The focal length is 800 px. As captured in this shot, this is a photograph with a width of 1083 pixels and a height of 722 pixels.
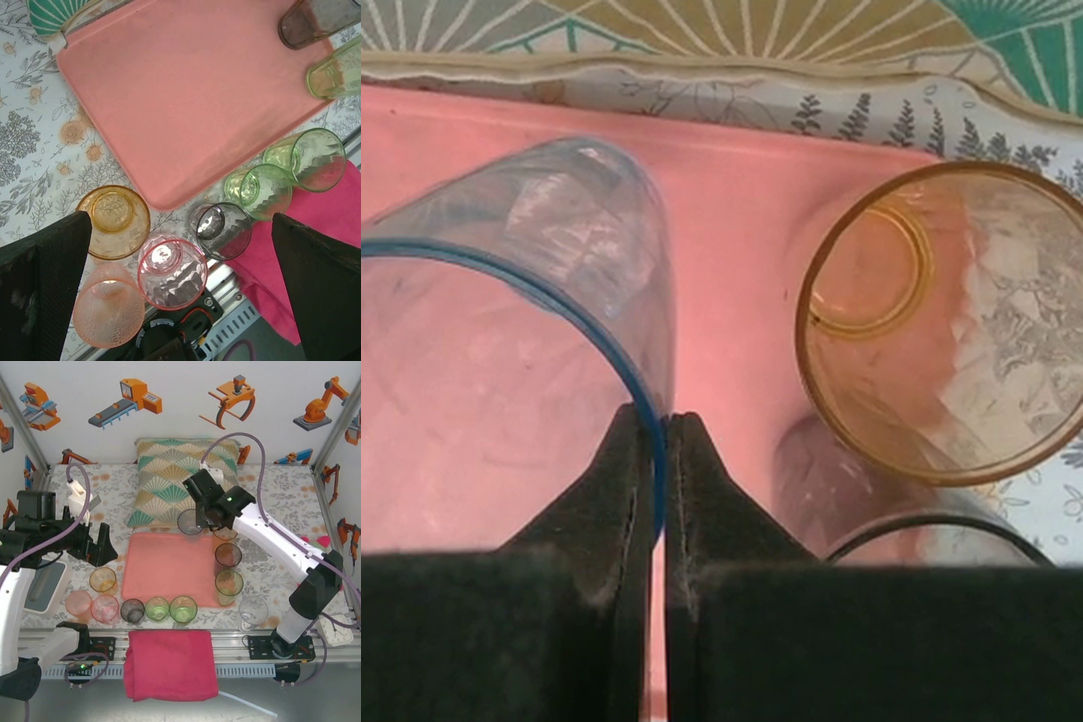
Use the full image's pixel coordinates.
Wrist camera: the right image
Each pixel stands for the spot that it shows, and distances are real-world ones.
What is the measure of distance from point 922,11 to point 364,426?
0.186 m

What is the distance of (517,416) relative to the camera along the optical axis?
188 mm

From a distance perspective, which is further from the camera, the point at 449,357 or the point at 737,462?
the point at 737,462

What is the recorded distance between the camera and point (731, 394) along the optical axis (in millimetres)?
352

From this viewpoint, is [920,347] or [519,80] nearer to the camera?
[519,80]

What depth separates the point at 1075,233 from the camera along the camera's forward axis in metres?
0.202

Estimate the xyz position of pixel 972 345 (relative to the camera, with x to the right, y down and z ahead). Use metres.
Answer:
(0.107, -0.007, 0.350)

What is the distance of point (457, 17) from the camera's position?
0.230 m

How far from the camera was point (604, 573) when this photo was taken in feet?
0.246

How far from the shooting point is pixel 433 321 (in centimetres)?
18.2

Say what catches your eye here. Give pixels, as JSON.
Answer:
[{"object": "blue glass", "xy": [437, 382]}, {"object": "amber glass", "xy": [964, 319]}]

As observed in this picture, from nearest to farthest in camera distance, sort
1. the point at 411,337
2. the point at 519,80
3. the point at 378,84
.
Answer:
the point at 411,337
the point at 519,80
the point at 378,84

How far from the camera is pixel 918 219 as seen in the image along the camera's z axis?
13.08 inches

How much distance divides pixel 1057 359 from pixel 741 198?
0.156 m

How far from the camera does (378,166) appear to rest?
0.325 metres

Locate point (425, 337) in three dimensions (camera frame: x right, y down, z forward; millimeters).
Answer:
(-69, -5, 181)

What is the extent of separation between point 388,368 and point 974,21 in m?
0.187

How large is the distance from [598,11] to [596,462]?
165mm
